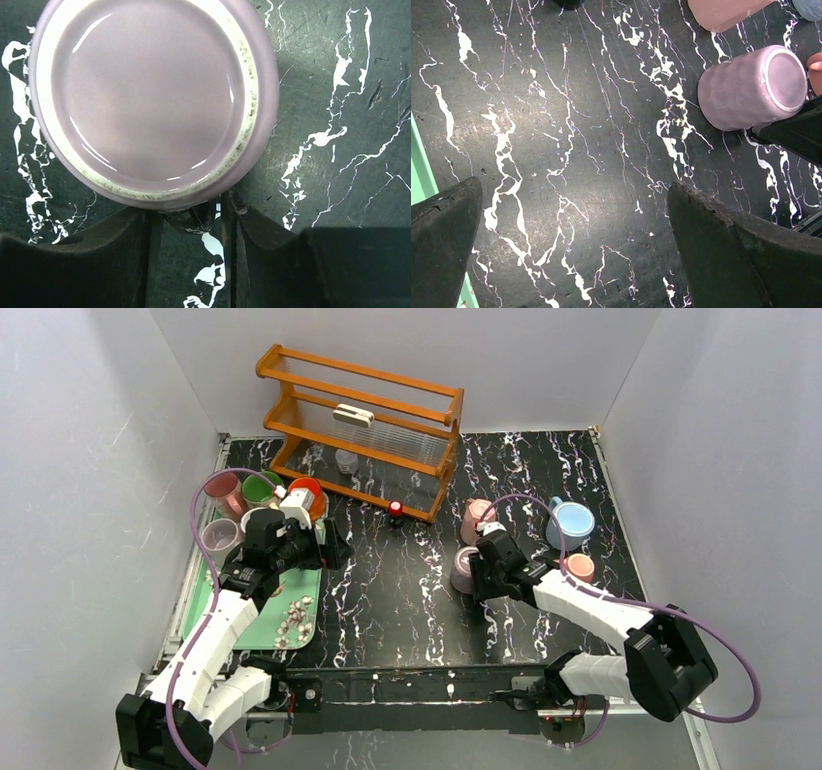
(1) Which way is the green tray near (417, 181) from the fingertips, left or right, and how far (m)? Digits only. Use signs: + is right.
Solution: -0.132
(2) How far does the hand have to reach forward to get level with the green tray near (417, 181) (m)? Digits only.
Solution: 0.060
